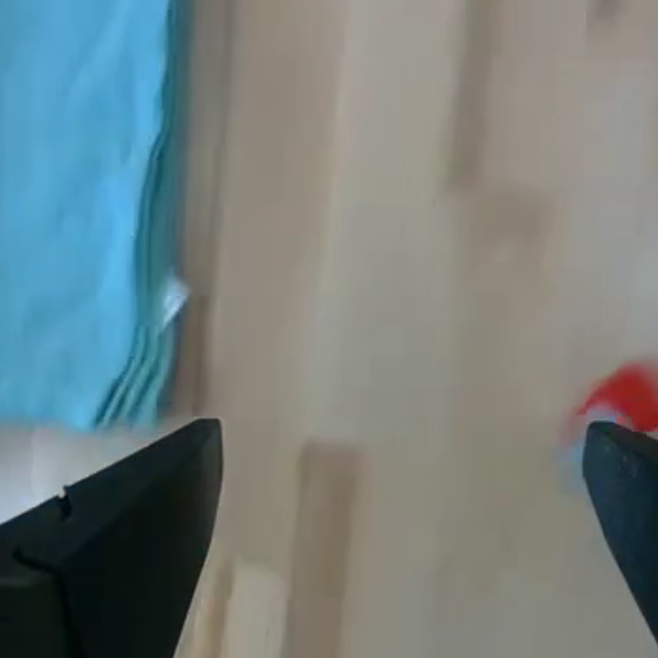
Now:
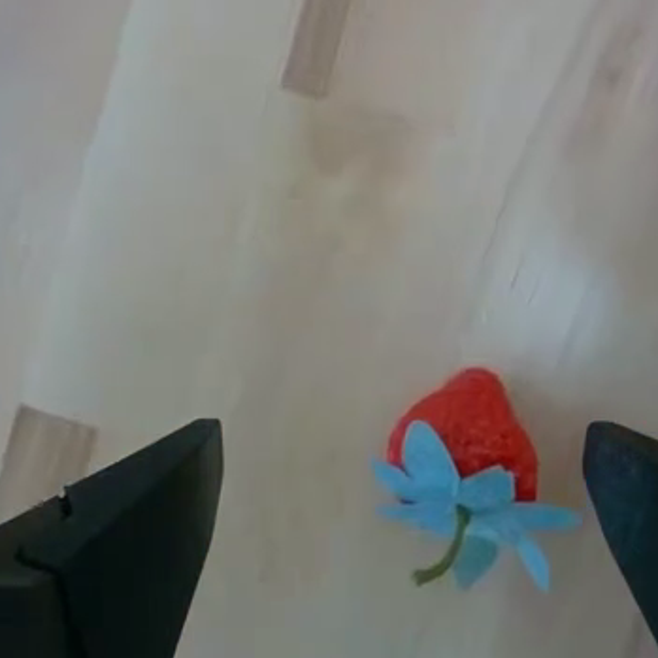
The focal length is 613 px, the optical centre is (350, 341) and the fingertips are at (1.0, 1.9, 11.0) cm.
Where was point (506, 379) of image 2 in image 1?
[656, 368]
